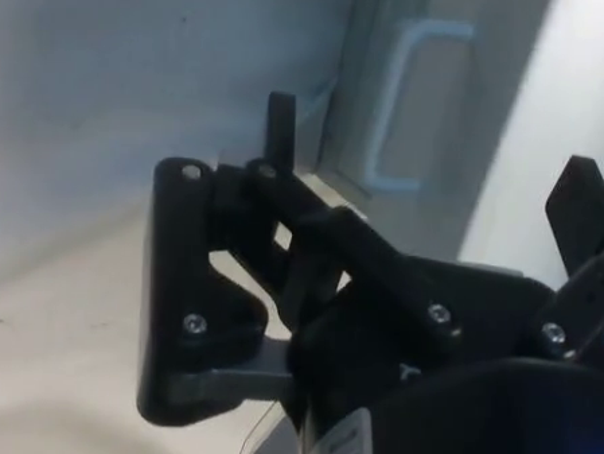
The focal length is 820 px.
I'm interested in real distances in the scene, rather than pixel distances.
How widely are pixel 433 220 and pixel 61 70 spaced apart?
0.834ft

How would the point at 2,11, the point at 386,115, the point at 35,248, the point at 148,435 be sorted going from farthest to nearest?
the point at 148,435 → the point at 386,115 → the point at 35,248 → the point at 2,11

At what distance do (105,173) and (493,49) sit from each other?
246mm

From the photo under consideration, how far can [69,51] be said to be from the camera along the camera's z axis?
45.6 centimetres

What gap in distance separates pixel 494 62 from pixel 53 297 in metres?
0.32

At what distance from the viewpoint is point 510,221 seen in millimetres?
503

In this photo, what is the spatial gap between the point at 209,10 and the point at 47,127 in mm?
118

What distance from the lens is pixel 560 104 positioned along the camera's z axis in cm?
45.9

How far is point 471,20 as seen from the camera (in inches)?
19.44

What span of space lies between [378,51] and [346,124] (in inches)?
2.52

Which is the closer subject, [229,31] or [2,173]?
[2,173]

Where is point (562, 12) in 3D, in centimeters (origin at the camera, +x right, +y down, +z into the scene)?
(14.0, -11.4, 44.4)

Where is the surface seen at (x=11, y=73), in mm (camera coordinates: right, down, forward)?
(-153, -81, 442)

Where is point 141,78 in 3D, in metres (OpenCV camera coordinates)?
(-0.095, -0.088, 0.493)

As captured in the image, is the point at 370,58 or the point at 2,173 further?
the point at 370,58

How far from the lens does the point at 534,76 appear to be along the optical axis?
467mm

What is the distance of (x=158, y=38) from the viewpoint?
486mm

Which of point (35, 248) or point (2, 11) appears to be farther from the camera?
point (35, 248)

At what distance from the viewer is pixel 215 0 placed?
49.7 centimetres

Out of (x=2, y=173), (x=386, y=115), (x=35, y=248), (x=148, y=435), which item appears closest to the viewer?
(x=2, y=173)

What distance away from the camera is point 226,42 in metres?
0.52

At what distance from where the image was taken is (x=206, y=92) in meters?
0.53

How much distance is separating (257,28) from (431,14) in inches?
4.31
